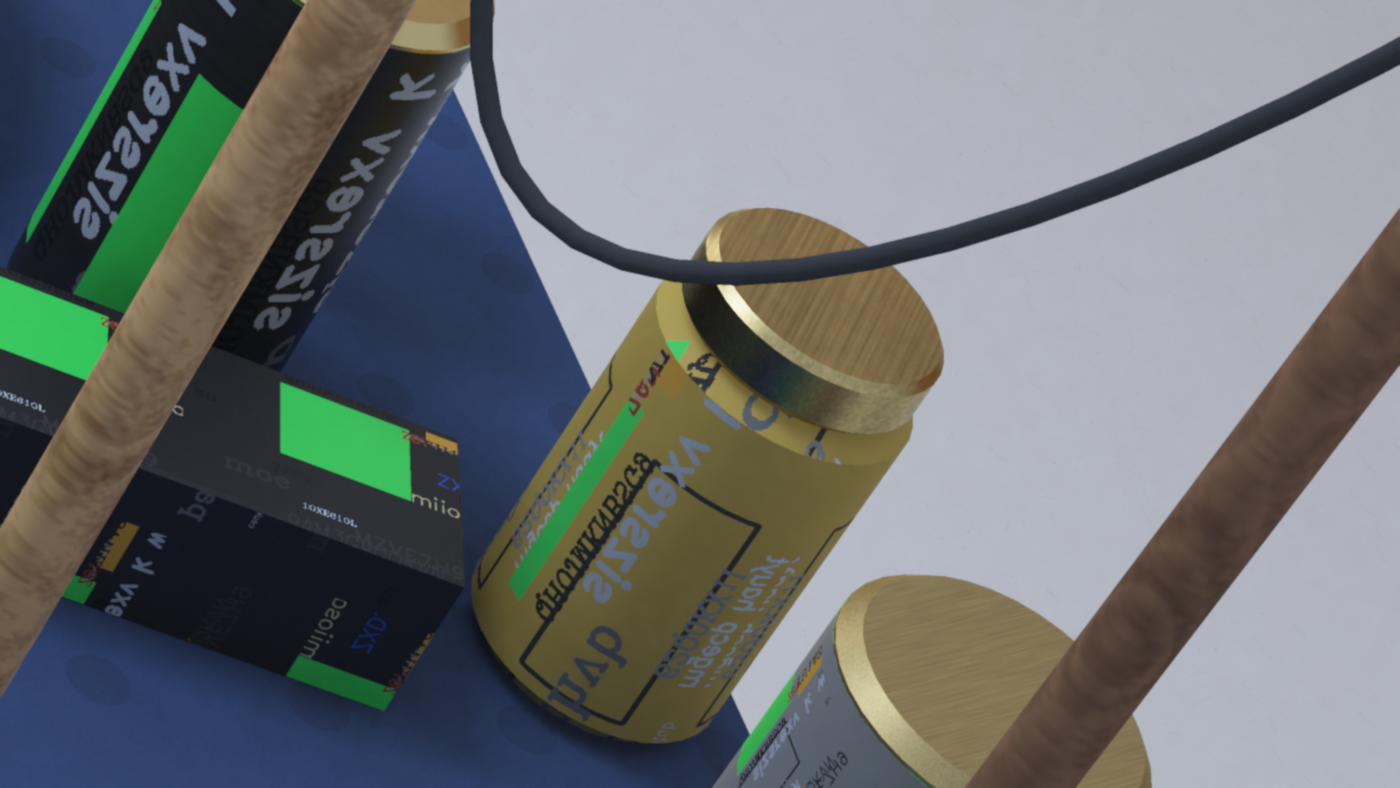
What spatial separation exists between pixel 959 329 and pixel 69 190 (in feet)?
5.030

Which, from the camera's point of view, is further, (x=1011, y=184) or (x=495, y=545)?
(x=1011, y=184)

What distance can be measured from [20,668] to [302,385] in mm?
96

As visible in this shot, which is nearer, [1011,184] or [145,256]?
[145,256]

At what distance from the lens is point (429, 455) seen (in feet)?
3.665

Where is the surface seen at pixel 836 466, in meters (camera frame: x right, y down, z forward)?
(0.029, 0.016, 1.093)

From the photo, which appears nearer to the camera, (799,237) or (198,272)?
(198,272)

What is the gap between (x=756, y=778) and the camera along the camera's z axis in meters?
1.033

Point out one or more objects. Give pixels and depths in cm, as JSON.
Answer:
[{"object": "jar", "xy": [704, 483], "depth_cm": 109.5}]

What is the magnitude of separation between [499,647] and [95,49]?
8.17 inches

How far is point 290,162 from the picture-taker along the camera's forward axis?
0.880m

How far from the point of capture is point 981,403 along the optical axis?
8.506 ft

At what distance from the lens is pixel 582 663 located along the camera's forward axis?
112.4 centimetres

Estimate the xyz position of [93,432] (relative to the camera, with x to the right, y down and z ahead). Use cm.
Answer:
(-10.9, 0.7, 91.5)

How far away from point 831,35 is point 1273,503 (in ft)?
6.643

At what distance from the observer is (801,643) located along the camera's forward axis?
235.3 centimetres

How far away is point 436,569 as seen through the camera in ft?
3.566

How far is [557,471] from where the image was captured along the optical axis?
44.25 inches
